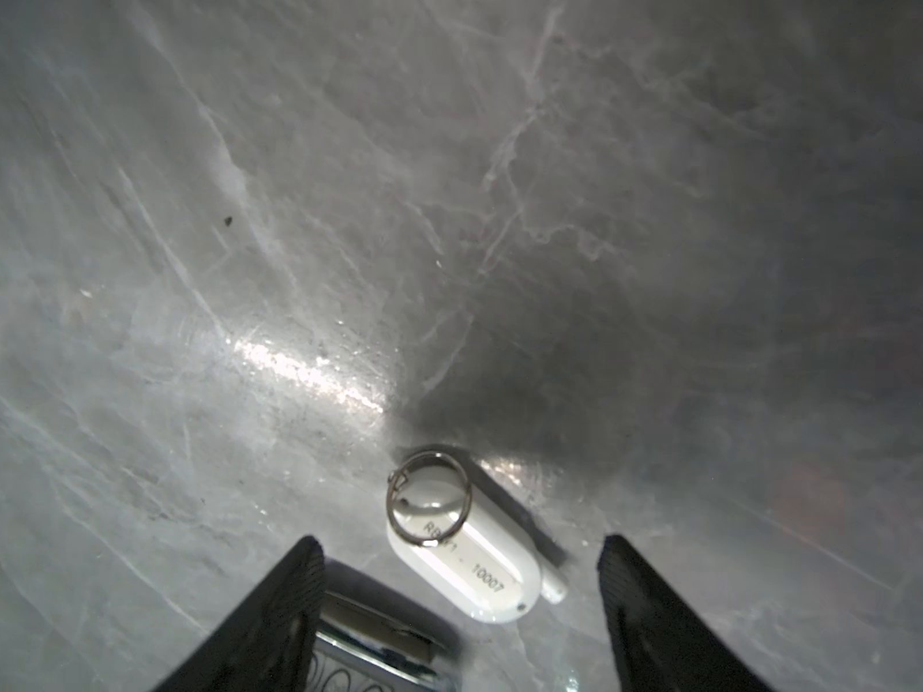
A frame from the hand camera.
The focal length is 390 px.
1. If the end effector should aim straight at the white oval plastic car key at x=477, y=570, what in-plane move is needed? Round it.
right 1 centimetre / down 2 centimetres
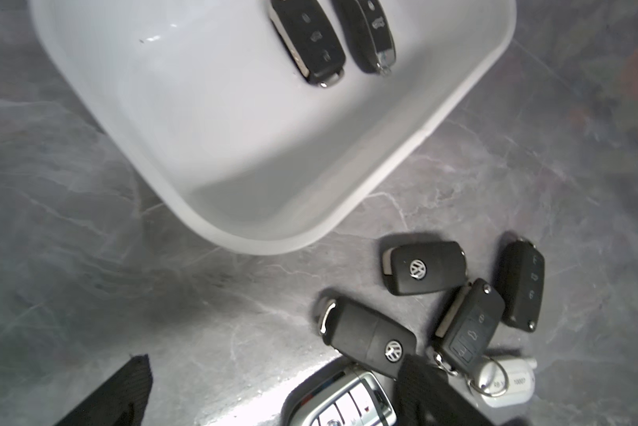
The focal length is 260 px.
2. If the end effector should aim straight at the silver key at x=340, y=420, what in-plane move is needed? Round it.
right 4 centimetres / down 10 centimetres
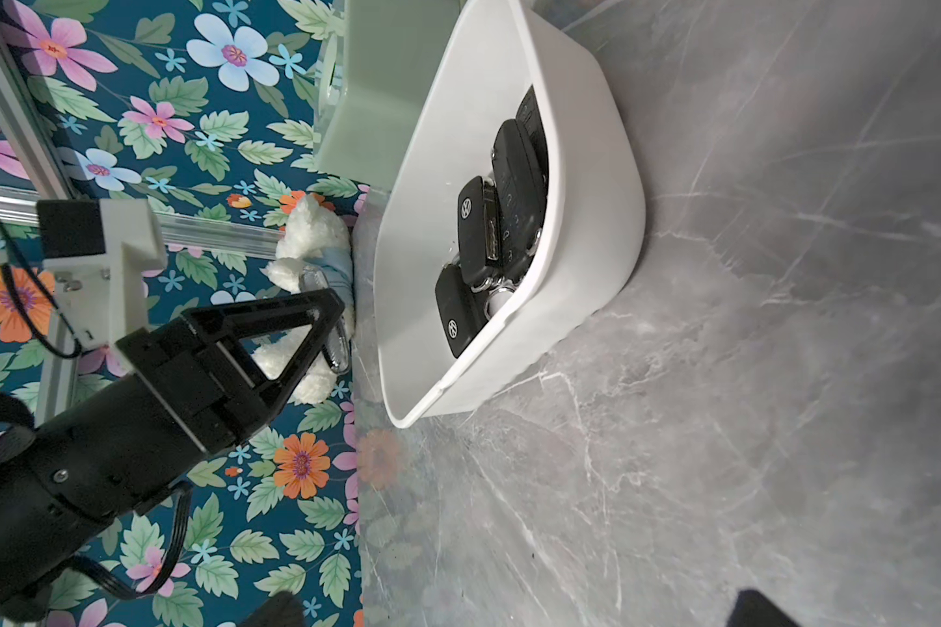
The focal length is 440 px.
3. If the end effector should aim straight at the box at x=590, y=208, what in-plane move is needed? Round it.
right 3 centimetres / up 6 centimetres
